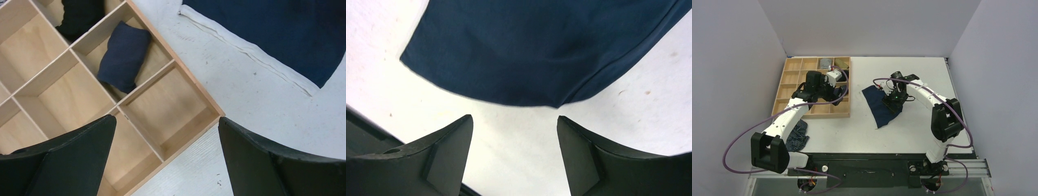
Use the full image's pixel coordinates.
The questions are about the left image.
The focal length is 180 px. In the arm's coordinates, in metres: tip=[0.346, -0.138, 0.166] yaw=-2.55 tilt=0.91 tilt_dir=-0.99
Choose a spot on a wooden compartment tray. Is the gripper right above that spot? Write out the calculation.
Wooden compartment tray: at (204, 98)
Spot straight below the gripper: (168, 112)
Offset right in the picture ≈ 0.054 m
Offset up in the picture ≈ 0.024 m
Picture right, in the arm's axes = (cos(yaw), sin(yaw)) = (cos(-2.55), sin(-2.55)) = (-0.830, -0.558)
Picture up, in the arm's axes = (-sin(yaw), cos(yaw)) = (0.558, -0.830)
Move = offset right · picture right + offset up · picture up = 0.054 · (-0.830, -0.558) + 0.024 · (0.558, -0.830) = (-0.031, -0.050) m
Target = tip + move = (0.346, -0.138) + (-0.031, -0.050) = (0.315, -0.188) m
Length of the move = √((-0.031)² + (-0.050)²) = 0.059 m
Lined up (within 0.02 m)? 0.059 ≥ 0.02, so no
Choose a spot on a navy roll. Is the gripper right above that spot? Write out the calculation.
Navy roll: at (122, 55)
Spot straight below the gripper: (168, 112)
Offset right in the picture ≈ -0.067 m
Offset up in the picture ≈ 0.085 m
Picture right, in the arm's axes = (cos(yaw), sin(yaw)) = (cos(-2.55), sin(-2.55)) = (-0.830, -0.558)
Picture up, in the arm's axes = (-sin(yaw), cos(yaw)) = (0.558, -0.830)
Move = offset right · picture right + offset up · picture up = -0.067 · (-0.830, -0.558) + 0.085 · (0.558, -0.830) = (0.103, -0.033) m
Target = tip + move = (0.346, -0.138) + (0.103, -0.033) = (0.449, -0.171) m
Length of the move = √(0.103² + (-0.033)²) = 0.108 m
Lined up (within 0.02 m)? 0.108 ≥ 0.02, so no
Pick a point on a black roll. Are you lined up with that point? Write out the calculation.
Black roll: at (79, 14)
Spot straight below the gripper: (168, 112)
Offset right in the picture ≈ -0.140 m
Offset up in the picture ≈ 0.153 m
Picture right, in the arm's axes = (cos(yaw), sin(yaw)) = (cos(-2.55), sin(-2.55)) = (-0.830, -0.558)
Picture up, in the arm's axes = (-sin(yaw), cos(yaw)) = (0.558, -0.830)
Move = offset right · picture right + offset up · picture up = -0.140 · (-0.830, -0.558) + 0.153 · (0.558, -0.830) = (0.202, -0.049) m
Target = tip + move = (0.346, -0.138) + (0.202, -0.049) = (0.548, -0.187) m
Length of the move = √(0.202² + (-0.049)²) = 0.208 m
Lined up (within 0.02 m)? 0.208 ≥ 0.02, so no
